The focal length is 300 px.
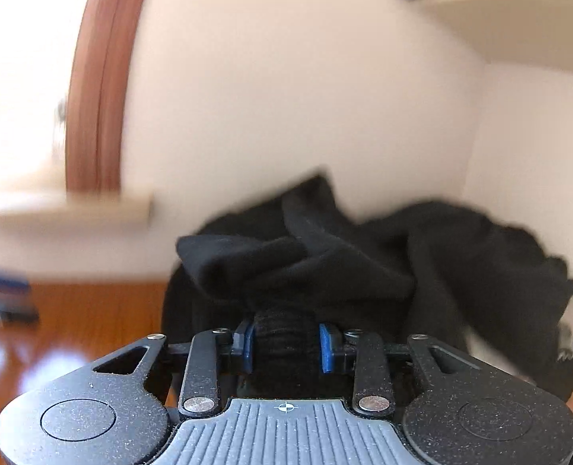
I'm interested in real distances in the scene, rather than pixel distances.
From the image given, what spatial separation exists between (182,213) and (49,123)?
0.190 metres

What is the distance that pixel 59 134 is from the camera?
23.8cm

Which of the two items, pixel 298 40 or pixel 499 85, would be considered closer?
pixel 298 40

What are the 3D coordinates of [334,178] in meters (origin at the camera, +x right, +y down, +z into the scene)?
(0.055, -0.063, 0.341)

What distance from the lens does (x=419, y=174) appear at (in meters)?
0.396

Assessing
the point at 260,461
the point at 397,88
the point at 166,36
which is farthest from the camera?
the point at 397,88

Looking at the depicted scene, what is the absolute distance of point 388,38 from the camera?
12.28 inches

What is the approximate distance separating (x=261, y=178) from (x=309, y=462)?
0.283 meters

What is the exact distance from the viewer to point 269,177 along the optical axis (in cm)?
30.8

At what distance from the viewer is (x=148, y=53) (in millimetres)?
220

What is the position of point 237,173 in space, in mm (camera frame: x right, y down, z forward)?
(-49, -60, 293)

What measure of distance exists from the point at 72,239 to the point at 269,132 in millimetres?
229

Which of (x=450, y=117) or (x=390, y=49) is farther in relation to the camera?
(x=450, y=117)

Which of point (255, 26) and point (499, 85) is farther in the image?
point (499, 85)

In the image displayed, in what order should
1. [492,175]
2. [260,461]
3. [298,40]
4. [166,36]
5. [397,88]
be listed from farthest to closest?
1. [492,175]
2. [397,88]
3. [298,40]
4. [166,36]
5. [260,461]

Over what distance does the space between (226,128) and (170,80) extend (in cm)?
7.5

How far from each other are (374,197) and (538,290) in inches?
9.27

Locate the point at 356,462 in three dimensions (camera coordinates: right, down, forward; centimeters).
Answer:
(1.2, 3.9, 3.9)

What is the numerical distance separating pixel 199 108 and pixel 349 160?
0.596 ft

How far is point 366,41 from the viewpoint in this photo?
30.3 cm

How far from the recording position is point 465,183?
45.0 cm

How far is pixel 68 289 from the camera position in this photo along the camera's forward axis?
0.799ft

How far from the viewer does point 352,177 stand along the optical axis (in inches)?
13.82
